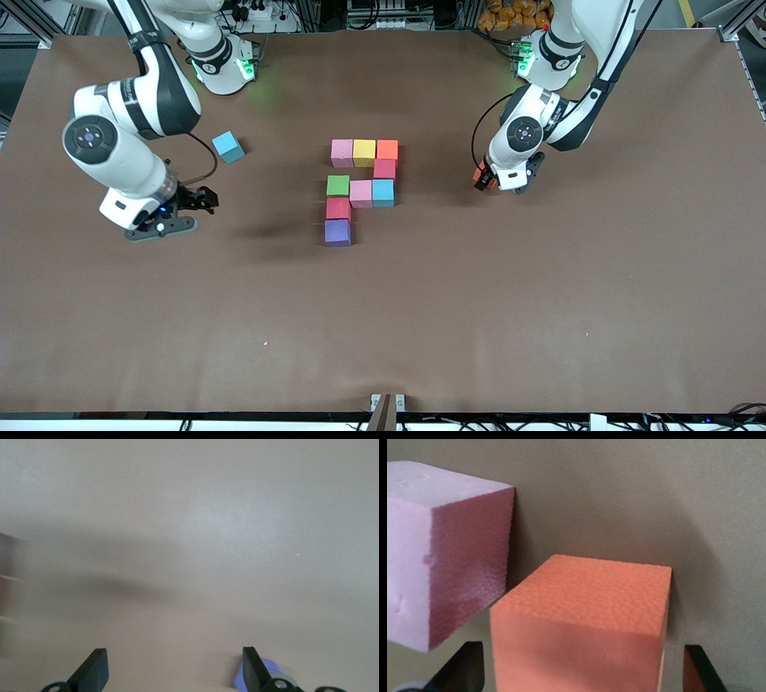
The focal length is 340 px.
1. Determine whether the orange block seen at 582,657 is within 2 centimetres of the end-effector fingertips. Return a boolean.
False
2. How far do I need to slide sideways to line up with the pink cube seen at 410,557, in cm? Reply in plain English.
Approximately 5.9 centimetres left.
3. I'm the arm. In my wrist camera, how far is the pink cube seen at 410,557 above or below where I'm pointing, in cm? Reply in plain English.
5.8 centimetres up relative to the gripper axis.
